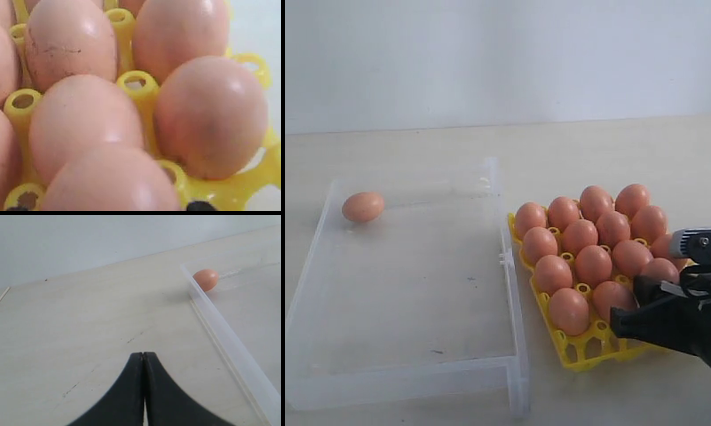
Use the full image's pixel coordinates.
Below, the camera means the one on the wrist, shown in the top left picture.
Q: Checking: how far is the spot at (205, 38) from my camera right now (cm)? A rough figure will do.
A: about 19 centimeters
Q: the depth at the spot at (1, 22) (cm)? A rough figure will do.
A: about 21 centimeters
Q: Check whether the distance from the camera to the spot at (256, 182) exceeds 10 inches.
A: no
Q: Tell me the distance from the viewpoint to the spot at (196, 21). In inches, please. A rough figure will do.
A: about 7 inches
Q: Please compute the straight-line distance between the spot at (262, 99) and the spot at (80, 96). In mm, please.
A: about 66 millimeters
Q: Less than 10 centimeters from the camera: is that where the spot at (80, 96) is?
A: no
